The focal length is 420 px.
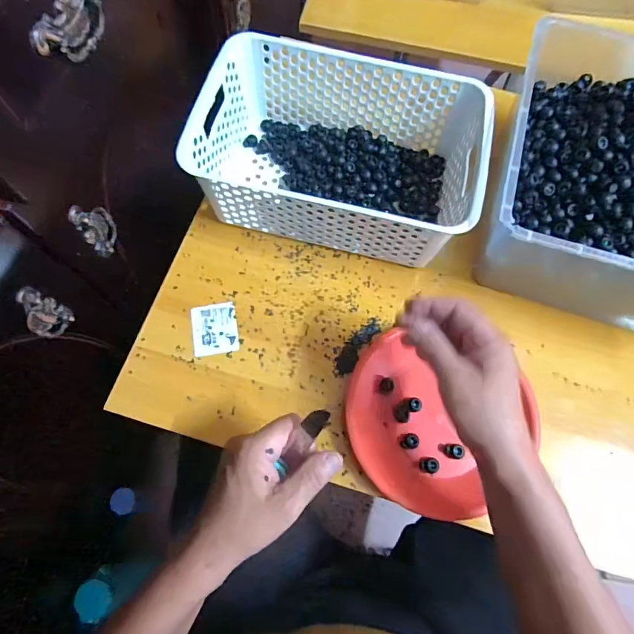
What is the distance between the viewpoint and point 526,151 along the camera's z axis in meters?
0.45

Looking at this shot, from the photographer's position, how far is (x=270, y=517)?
31.0 centimetres

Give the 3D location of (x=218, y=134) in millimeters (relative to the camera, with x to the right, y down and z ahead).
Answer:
(-118, -218, 499)

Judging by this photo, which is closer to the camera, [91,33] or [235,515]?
[235,515]

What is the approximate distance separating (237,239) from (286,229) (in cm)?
6.6

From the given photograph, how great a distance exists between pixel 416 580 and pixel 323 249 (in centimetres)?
41.6

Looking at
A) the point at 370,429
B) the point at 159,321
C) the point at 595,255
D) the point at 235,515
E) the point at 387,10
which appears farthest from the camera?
the point at 387,10

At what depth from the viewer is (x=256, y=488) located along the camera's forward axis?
317mm

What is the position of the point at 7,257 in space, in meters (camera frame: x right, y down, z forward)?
(-0.282, -0.054, 0.380)

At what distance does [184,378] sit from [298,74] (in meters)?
0.39

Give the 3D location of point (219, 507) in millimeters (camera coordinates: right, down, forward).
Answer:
(-75, 146, 320)

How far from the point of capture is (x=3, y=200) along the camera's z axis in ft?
1.20

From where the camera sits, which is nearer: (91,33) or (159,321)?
(91,33)

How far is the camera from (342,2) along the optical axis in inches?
28.22

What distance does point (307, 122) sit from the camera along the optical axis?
0.56 m

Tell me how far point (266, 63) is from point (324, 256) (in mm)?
246

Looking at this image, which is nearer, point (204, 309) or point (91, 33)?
point (91, 33)

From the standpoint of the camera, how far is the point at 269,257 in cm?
51.1

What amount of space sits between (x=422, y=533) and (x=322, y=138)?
52.3 centimetres

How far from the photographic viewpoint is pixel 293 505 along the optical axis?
315 mm

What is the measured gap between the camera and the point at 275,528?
0.31 meters

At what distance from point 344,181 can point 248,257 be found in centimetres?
15.6

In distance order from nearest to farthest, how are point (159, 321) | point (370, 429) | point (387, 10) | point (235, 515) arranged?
point (235, 515) → point (370, 429) → point (159, 321) → point (387, 10)
